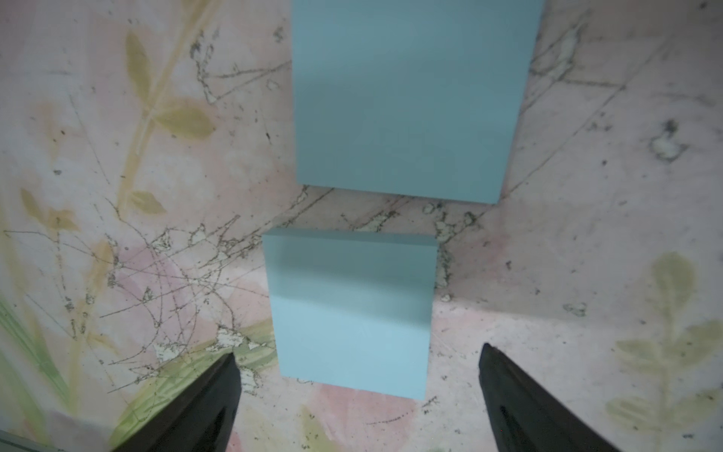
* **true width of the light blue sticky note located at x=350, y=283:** 75 millimeters
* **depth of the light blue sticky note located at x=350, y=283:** 113 millimeters
